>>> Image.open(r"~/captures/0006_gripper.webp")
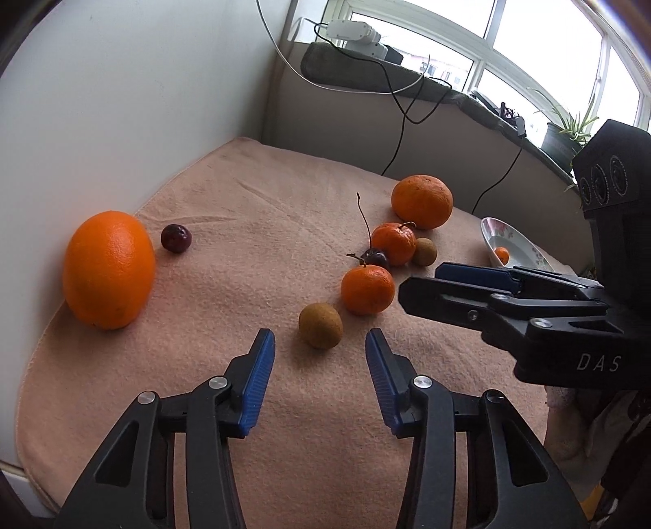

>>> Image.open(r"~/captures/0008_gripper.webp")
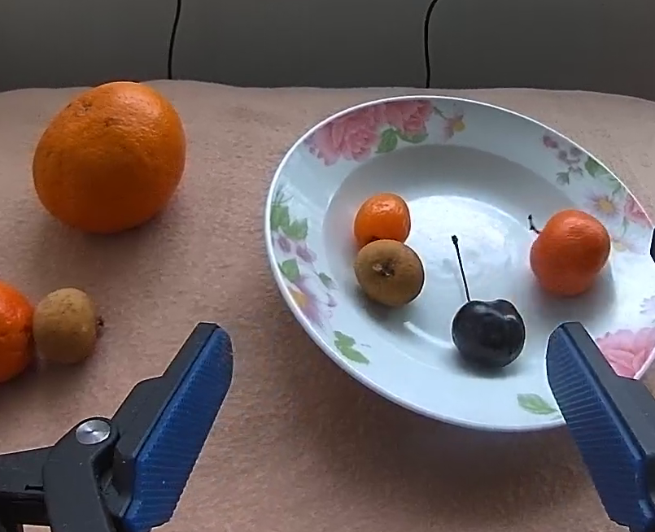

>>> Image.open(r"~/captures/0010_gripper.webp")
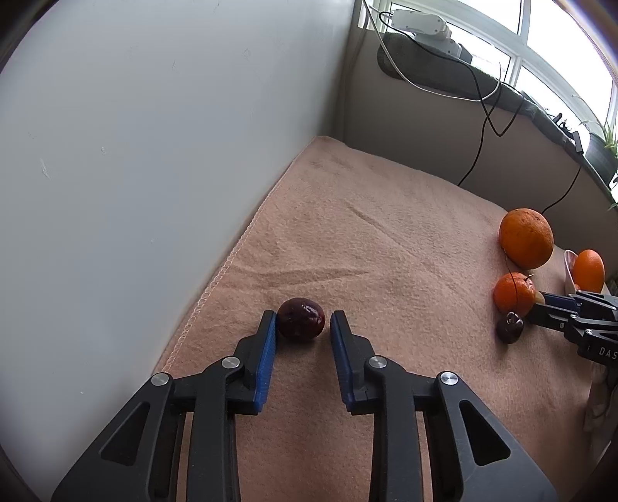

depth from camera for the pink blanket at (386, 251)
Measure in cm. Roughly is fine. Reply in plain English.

17 centimeters.

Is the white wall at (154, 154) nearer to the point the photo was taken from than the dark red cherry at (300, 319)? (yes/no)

yes

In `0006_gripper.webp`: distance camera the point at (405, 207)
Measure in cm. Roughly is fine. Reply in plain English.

Approximately 26 centimeters.

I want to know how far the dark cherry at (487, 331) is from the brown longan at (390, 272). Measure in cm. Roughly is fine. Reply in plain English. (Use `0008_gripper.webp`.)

It comes to 4 centimeters.

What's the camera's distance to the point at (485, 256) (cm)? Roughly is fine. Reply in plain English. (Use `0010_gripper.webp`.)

18 centimeters.

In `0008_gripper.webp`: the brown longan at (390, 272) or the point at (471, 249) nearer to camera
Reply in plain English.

The brown longan at (390, 272) is closest.

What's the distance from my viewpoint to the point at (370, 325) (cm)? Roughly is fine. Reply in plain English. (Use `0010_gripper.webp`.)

Maybe 13 centimeters.

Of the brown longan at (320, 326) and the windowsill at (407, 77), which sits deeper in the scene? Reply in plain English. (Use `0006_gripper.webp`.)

Looks like the windowsill.

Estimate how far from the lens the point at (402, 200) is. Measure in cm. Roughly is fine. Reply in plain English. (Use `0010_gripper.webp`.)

Roughly 22 centimeters from the viewpoint.

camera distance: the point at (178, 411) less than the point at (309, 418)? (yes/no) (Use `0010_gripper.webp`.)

yes

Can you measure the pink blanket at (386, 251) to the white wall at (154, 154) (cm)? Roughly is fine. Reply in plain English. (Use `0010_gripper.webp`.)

approx 15 centimeters

